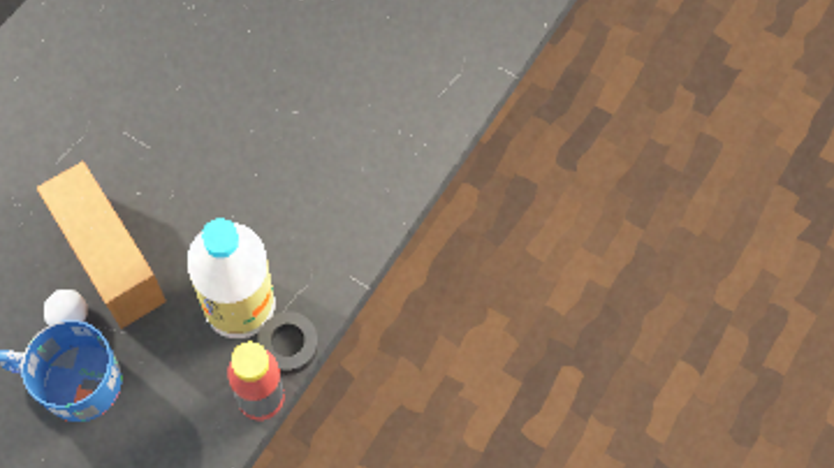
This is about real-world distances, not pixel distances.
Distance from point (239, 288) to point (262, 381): 3.2 in
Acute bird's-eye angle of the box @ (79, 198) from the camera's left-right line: 55 degrees
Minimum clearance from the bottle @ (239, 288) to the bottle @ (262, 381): 1.4 in
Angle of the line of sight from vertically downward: 22 degrees
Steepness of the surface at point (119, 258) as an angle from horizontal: 0 degrees
